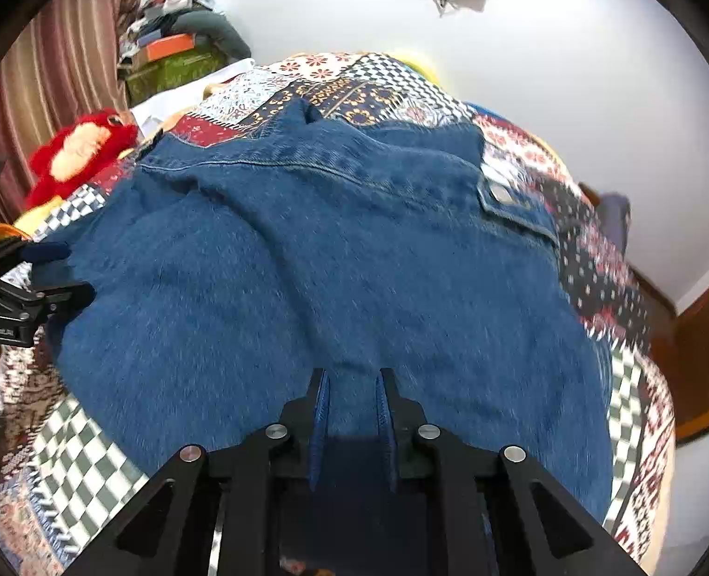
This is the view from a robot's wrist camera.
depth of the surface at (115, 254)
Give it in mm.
around 155 mm
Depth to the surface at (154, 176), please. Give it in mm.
around 194 mm
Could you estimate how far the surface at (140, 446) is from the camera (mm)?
around 89 mm
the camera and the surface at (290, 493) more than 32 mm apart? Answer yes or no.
yes
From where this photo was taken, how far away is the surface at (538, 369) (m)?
around 0.123 m
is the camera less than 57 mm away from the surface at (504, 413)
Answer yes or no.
no
